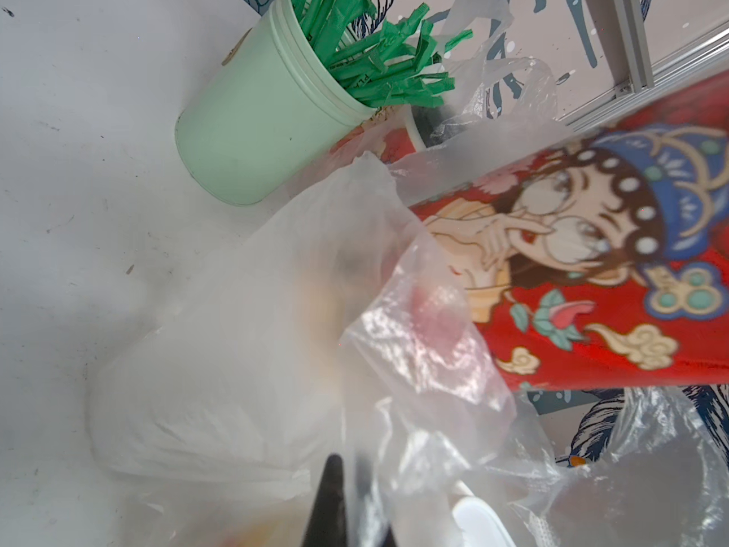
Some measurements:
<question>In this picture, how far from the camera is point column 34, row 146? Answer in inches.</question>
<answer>9.2 inches</answer>
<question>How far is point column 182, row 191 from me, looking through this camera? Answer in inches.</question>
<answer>12.4 inches</answer>
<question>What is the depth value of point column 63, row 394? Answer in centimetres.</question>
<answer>20.7 centimetres</answer>
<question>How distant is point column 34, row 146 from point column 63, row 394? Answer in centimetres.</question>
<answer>15.2 centimetres</answer>
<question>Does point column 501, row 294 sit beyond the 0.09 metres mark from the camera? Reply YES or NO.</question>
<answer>YES</answer>
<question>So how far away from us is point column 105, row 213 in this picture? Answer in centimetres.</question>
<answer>25.7 centimetres</answer>
